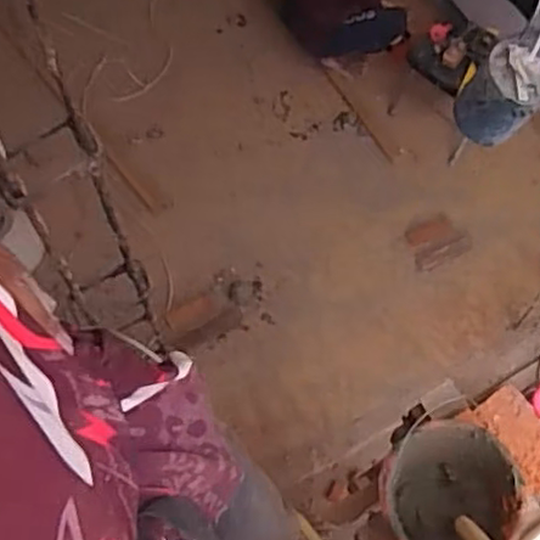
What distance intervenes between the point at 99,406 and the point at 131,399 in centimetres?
8.8

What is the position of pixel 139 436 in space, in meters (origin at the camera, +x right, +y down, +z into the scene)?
(-0.084, 0.108, 0.498)

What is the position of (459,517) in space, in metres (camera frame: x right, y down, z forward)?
(0.327, 0.428, 1.267)

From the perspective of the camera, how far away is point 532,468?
4.747 feet

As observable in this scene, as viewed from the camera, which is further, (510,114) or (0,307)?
(510,114)

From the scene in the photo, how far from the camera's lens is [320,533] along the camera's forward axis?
1.360 m

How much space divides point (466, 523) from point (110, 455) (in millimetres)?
968

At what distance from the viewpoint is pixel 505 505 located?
4.135ft

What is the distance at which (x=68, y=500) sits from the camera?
33.2 centimetres

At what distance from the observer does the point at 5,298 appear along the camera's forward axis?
1.211 ft

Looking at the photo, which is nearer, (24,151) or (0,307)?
(0,307)

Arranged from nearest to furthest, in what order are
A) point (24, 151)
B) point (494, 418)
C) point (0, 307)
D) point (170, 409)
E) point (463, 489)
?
point (0, 307), point (170, 409), point (24, 151), point (463, 489), point (494, 418)

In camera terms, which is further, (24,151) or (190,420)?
(24,151)

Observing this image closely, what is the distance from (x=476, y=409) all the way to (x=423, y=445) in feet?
0.690

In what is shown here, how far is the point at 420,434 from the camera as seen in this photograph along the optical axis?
4.273 feet

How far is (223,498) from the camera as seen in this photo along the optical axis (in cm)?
56.2

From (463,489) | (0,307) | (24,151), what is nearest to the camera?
(0,307)

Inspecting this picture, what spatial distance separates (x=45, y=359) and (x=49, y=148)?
2.603 ft

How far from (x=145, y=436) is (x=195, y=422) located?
0.064 metres

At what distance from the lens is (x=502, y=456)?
127.3 centimetres

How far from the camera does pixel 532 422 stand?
147.4cm

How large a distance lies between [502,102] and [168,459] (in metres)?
1.219

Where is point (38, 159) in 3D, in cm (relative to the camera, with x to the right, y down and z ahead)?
(-32.3, -15.2, 112.9)
